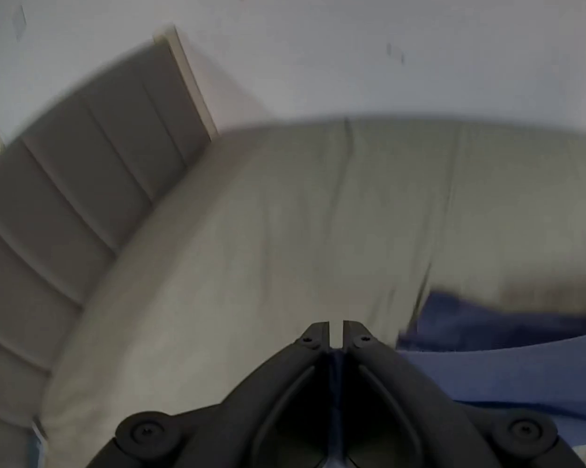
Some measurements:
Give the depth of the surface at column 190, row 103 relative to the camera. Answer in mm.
690 mm

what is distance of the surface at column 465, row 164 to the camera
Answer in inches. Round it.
16 in

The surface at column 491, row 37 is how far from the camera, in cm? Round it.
36 cm

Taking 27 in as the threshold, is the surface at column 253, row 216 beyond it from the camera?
no

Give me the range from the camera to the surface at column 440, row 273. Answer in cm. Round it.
29 cm

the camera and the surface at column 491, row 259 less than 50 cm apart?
yes

